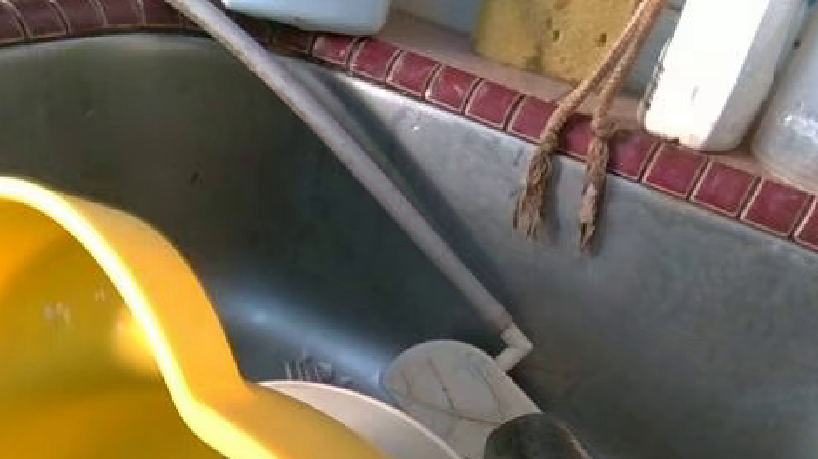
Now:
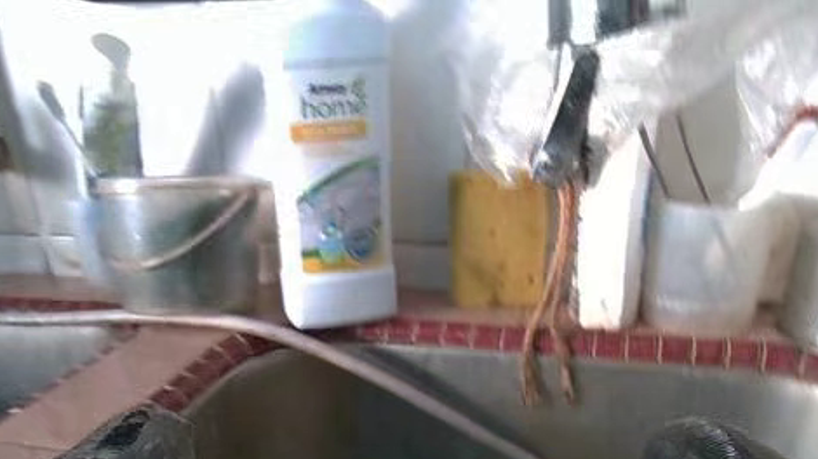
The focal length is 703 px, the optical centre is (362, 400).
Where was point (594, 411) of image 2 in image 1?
[613, 268]
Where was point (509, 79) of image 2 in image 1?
out of view
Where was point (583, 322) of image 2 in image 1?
[651, 121]
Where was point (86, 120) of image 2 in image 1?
out of view
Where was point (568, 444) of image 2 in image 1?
[559, 307]
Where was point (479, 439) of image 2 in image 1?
[435, 258]
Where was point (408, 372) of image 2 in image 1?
[368, 130]
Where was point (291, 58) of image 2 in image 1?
out of view
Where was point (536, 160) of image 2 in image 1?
out of view
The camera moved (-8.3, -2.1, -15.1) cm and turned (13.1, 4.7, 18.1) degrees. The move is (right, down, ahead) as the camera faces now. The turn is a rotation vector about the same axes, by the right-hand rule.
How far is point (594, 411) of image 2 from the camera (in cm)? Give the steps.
In image 1: (613, 268)
Lens distortion: small
Without the rotation = (613, 268) rotated by (-13.1, -4.7, -18.1) degrees = (519, 370)
Shift in x = 519 - 594 = -75 px
Pixels from centre = 519 - 362 = 157 px
Depth = (focal length * move right - pixels from centre * move ahead) / shift = (703 * (-8.3) - 157 * (-15.1)) / (-75) = (-5834.9 - (-2370.7)) / (-75) = -3464.2 / (-75) = 46.2 cm
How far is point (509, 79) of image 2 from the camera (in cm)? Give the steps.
In image 1: out of view, so can't triangulate
Depth by eye ~ 38.7 cm
